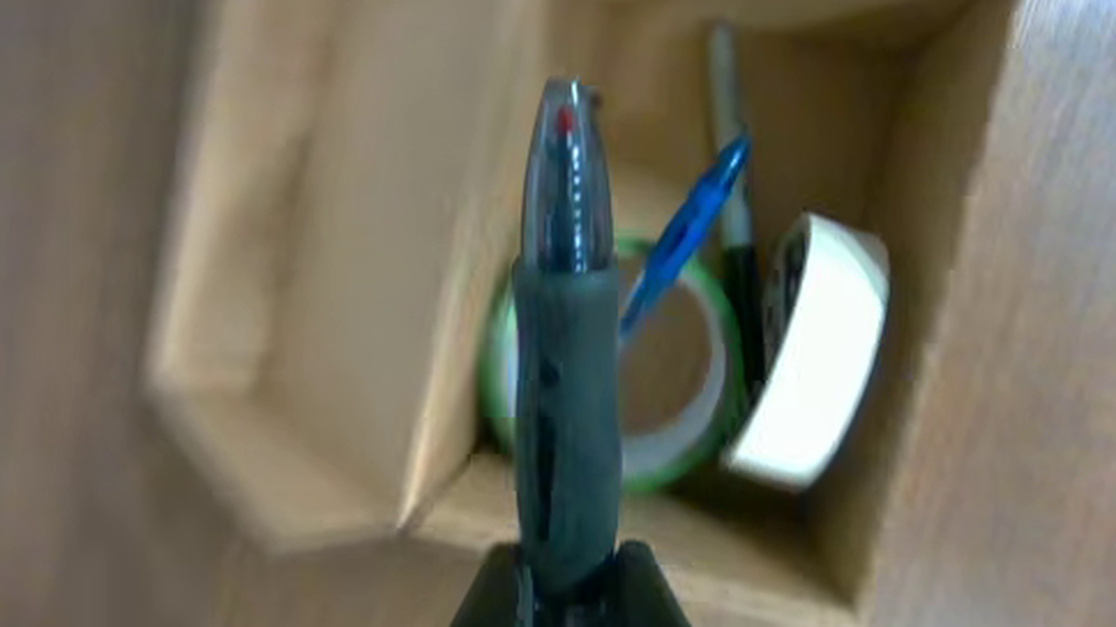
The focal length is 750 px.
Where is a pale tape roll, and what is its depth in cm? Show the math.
Location: (828, 277)
Opposite edges: (779, 486), (844, 229)
Apparent span = sqrt((844 - 779)^2 + (486 - 229)^2) = 265 px
Physical span ≈ 8.4 cm
Depth = focal length * physical span / apparent span = 750 * 8.4 / 265 = 23.8 cm
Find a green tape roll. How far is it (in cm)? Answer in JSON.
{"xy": [669, 450], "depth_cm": 27.5}
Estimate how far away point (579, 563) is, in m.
0.086
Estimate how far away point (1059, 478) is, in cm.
30.2
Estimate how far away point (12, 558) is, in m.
0.348
